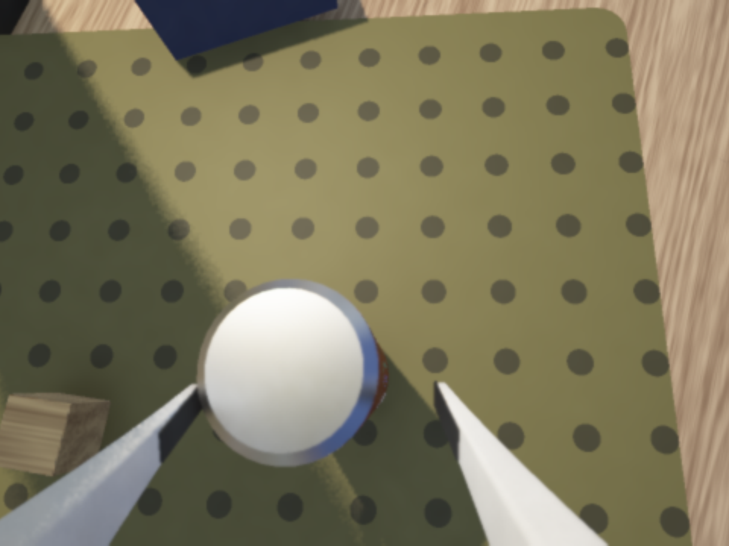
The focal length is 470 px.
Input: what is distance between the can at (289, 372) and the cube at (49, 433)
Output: 17.6 cm.
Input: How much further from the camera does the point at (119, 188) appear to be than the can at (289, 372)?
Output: 16.7 cm.
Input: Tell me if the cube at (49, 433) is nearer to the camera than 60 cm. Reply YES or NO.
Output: YES.
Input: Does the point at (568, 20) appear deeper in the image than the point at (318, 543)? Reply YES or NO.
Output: YES.
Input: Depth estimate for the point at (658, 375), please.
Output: 24.9 cm.
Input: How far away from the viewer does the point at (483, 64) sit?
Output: 29.8 cm.
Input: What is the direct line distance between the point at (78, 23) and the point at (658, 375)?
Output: 43.3 cm.
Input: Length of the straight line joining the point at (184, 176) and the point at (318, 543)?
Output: 22.6 cm.
